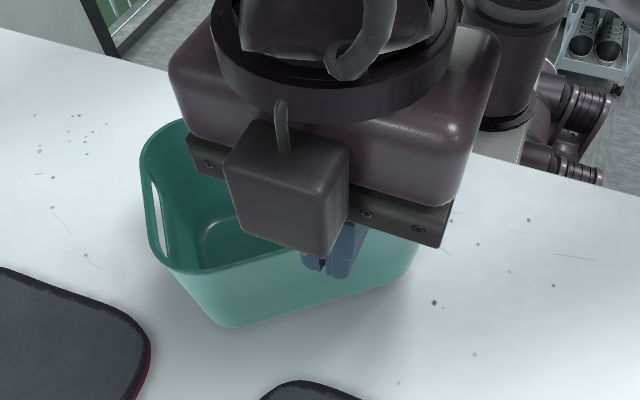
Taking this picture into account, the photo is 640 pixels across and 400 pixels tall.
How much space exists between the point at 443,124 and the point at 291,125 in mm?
44

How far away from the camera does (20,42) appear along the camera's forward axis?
63.1 centimetres

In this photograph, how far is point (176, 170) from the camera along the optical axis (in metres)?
0.394

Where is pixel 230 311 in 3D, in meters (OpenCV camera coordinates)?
(-0.064, 0.080, 0.355)

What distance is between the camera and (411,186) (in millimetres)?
145

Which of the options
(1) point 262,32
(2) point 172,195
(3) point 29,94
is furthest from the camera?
(3) point 29,94

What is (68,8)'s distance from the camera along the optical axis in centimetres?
175.0

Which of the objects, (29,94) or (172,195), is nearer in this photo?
(172,195)

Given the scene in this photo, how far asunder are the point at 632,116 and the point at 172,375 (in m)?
1.909

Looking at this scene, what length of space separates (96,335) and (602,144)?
1.764 meters

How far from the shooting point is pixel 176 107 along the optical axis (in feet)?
1.806

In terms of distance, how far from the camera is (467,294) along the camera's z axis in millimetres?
408

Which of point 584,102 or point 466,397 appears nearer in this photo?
point 466,397

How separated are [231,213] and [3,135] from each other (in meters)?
0.283

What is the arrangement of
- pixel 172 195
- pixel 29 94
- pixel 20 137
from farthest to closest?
pixel 29 94, pixel 20 137, pixel 172 195

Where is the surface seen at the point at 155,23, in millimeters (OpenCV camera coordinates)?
(-731, -785, 2205)

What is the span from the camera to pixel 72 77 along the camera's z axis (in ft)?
1.925

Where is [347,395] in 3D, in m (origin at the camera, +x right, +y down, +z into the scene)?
(0.020, 0.141, 0.358)

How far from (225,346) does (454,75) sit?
1.025 feet

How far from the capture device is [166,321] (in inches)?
15.87

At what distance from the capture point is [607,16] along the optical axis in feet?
6.149

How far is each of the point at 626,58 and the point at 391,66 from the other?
2.046 meters

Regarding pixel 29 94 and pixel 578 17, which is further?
pixel 578 17
